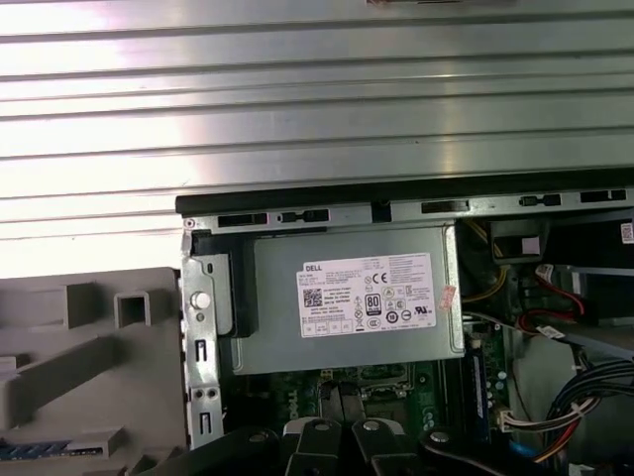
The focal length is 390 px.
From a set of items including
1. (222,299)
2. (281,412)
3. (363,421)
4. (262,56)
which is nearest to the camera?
(363,421)

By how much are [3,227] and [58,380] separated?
187 millimetres

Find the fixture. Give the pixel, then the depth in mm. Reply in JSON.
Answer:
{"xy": [80, 347], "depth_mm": 323}

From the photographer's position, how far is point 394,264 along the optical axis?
0.225 metres

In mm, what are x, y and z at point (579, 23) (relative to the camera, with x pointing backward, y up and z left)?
(-398, 225, -269)

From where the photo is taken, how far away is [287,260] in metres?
0.223

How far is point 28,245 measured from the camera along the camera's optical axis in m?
0.375

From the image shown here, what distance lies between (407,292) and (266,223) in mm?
89

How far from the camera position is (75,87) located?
1.253ft

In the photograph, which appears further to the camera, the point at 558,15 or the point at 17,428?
the point at 558,15

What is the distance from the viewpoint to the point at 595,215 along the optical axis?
0.263 metres

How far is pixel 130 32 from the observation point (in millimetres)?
385

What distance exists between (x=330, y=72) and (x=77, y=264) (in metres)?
0.310

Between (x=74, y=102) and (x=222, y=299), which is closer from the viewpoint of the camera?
(x=222, y=299)

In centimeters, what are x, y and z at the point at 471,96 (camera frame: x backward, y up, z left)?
(-39.2, 14.7, -15.5)

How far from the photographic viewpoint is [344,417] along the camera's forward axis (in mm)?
129

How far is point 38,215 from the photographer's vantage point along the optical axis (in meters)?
0.377

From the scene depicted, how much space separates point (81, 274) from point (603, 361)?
1.533ft

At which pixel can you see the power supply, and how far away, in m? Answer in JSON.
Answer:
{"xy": [346, 298], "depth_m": 0.223}
